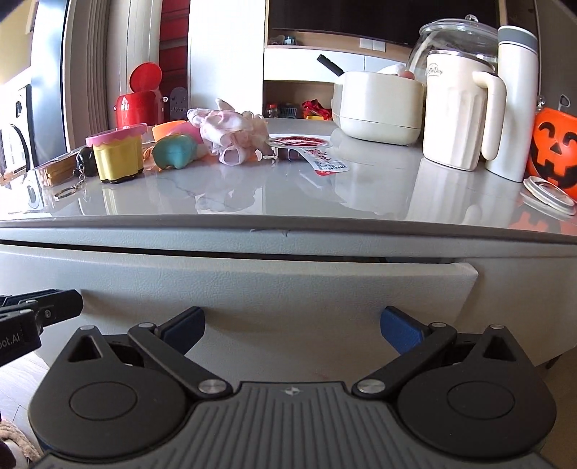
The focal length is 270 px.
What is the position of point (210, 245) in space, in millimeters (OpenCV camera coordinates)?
(-42, 2, 135)

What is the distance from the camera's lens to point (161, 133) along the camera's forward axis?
0.745ft

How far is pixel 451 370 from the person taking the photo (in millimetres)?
56

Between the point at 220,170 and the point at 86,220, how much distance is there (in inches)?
4.27

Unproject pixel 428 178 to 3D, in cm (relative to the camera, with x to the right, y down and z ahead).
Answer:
(12.2, -5.7, 21.3)

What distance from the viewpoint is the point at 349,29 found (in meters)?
1.210

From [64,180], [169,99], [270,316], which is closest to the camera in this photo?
[270,316]

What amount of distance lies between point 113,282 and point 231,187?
0.093 metres

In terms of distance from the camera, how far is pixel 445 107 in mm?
235

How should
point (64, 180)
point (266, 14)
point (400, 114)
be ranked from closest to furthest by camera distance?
point (64, 180) < point (400, 114) < point (266, 14)

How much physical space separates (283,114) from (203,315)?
62.96 inches

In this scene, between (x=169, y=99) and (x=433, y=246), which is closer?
(x=433, y=246)

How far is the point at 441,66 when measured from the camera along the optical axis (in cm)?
21.6

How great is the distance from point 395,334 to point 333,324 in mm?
33

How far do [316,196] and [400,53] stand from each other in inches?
70.62

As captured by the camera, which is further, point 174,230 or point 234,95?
point 234,95

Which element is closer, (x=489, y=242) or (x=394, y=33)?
(x=489, y=242)

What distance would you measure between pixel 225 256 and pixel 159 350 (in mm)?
74

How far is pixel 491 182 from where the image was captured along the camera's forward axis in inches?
9.16

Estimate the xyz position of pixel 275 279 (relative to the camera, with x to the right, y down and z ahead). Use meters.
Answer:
(-0.007, 0.016, 0.118)

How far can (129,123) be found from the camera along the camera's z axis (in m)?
1.030

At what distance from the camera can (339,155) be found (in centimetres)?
25.4

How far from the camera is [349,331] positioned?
0.432ft
